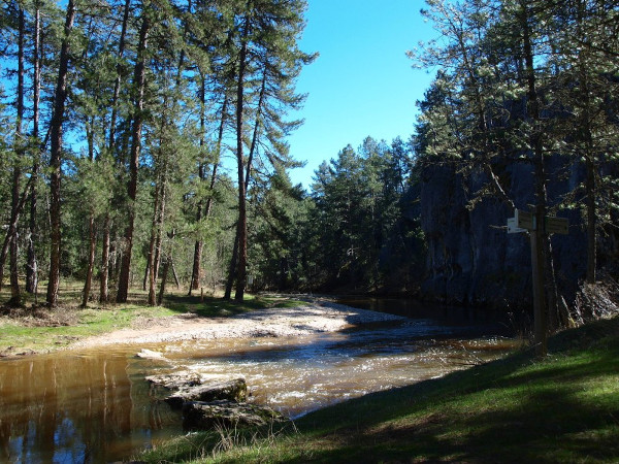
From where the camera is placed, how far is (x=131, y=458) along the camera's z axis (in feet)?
19.6

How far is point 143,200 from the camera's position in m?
24.4

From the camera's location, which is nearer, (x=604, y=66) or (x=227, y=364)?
(x=604, y=66)

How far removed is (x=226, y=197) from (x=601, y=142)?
1046 inches

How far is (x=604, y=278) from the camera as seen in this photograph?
41.7 ft

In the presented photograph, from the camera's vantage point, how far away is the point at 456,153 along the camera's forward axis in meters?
11.1

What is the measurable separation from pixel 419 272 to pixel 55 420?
46.1m

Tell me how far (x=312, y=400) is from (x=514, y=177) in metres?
26.0

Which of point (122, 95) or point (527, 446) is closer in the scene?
point (527, 446)

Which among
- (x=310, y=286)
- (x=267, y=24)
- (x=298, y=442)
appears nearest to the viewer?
(x=298, y=442)

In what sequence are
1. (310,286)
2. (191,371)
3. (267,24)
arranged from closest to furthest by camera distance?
(191,371), (267,24), (310,286)

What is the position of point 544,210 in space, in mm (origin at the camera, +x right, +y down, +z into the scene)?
(5161, -465, 9844)

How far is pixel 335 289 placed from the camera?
5938cm

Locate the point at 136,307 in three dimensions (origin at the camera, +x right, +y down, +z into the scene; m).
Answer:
(-7.93, 3.48, 20.55)

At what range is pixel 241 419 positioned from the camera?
23.8 ft

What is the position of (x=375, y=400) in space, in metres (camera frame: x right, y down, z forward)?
(1.09, 2.80, 7.43)

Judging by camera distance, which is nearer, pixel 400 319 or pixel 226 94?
pixel 400 319

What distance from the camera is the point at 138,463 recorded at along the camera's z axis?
482cm

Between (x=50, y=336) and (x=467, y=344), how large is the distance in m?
13.9

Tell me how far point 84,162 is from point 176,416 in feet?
43.3

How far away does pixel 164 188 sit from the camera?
21.0m

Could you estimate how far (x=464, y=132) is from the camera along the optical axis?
12.6 meters

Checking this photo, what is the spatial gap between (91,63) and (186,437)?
18.3 meters
